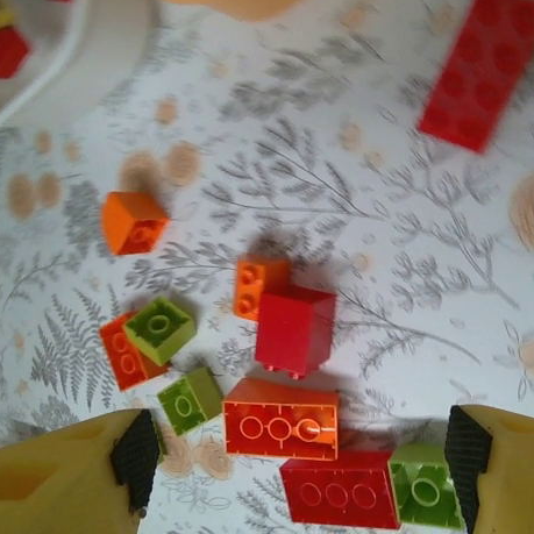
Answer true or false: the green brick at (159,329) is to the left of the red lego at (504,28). true
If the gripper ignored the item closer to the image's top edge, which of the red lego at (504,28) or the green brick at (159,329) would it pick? the green brick
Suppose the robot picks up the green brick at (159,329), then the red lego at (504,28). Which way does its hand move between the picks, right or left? right
